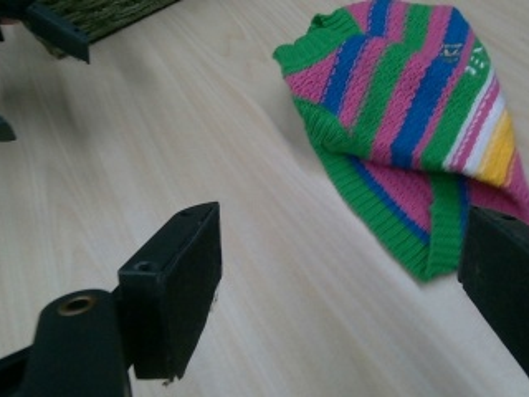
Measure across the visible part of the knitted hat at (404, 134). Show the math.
Physical size: about 11.5 cm
Edges: (325, 168), (500, 94)
Apparent size = sqrt((500 - 325)^2 + (168 - 94)^2) = 190 px
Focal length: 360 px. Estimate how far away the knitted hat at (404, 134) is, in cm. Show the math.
Distance from the camera = focal length * physical size / apparent size = 360 * 11.5 / 190 = 21.8 cm
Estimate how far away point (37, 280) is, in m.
0.236
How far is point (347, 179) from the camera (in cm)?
23.5
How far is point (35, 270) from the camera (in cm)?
23.9
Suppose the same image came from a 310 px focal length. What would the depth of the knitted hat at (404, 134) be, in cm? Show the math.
Distance from the camera = focal length * physical size / apparent size = 310 * 11.5 / 190 = 18.8 cm
